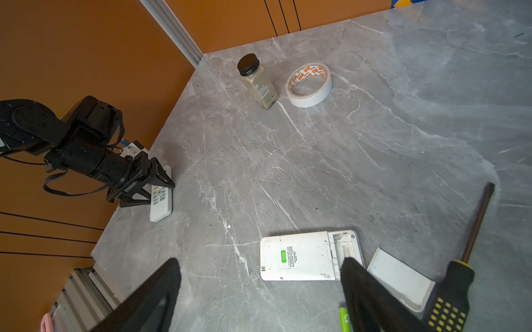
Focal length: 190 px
**Question:** Keeping the screwdriver seen at [447, 307] where it is, which way must the white remote seen at [161, 192] be moved to reach it, right or left?
**Answer:** Right.

**Question:** How does the screwdriver seen at [447, 307] compare with the white remote seen at [161, 192] in distance from the camera? Answer closer or farther.
**Answer:** Closer.

**Question:** To get to the white remote seen at [161, 192], what vertical direction in the photo does the screwdriver seen at [447, 307] need to move in?
**Answer:** Up.

